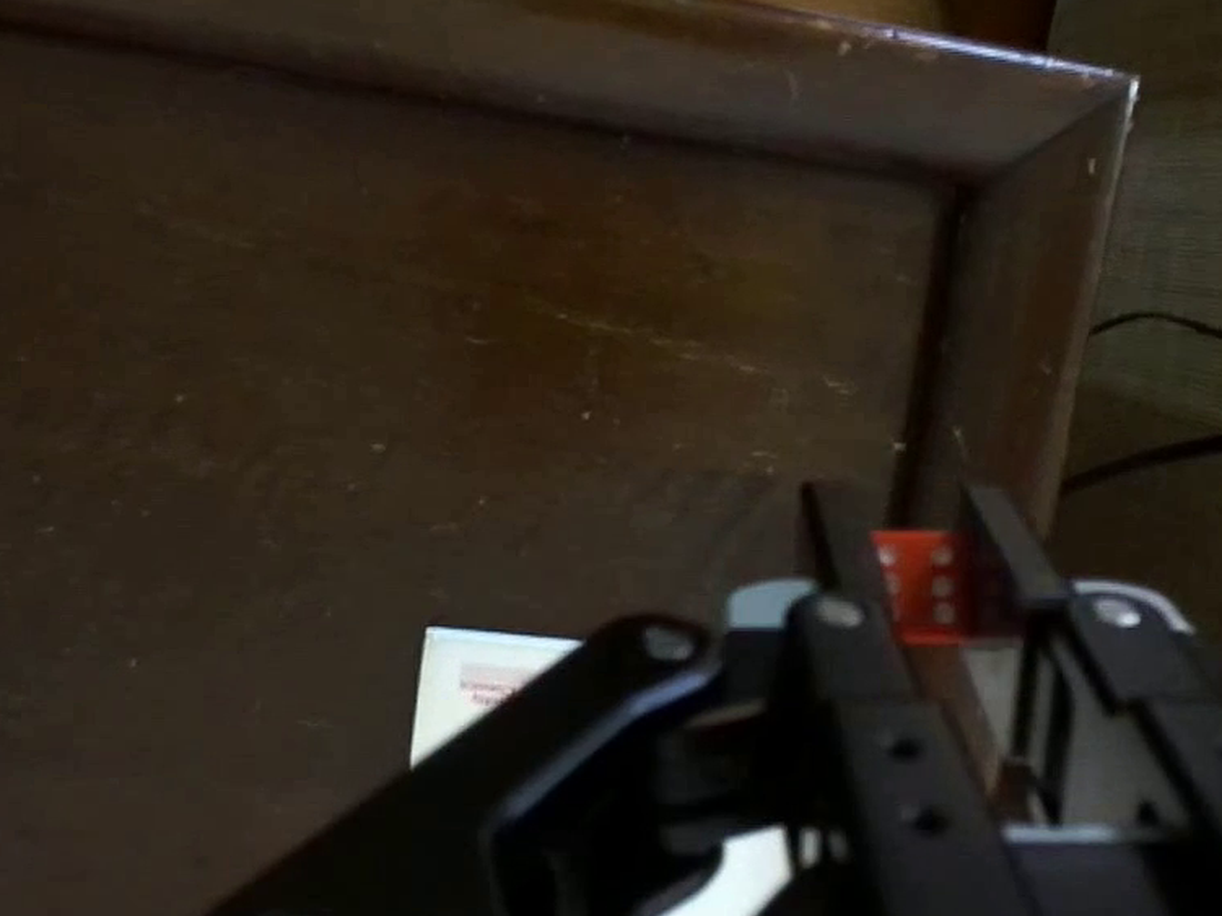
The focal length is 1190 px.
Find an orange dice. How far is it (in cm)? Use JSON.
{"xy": [926, 586], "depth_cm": 16.0}
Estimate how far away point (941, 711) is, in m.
0.102
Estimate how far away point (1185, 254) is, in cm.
70.7
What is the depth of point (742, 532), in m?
0.328
